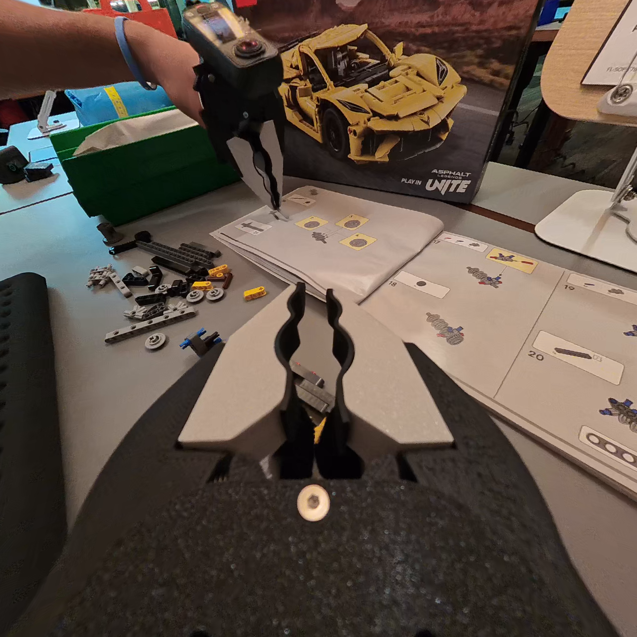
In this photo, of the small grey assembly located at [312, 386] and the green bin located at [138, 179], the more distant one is the green bin.
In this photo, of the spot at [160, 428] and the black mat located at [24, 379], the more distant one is the black mat located at [24, 379].
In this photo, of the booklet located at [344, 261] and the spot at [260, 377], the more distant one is the booklet located at [344, 261].
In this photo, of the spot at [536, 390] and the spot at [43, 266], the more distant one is the spot at [43, 266].
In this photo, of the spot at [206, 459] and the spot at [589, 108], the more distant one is the spot at [589, 108].
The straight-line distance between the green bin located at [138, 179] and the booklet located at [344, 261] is 36 centimetres.
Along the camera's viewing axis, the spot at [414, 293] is 27 centimetres out.
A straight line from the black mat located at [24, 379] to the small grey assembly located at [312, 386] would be 24 centimetres long.
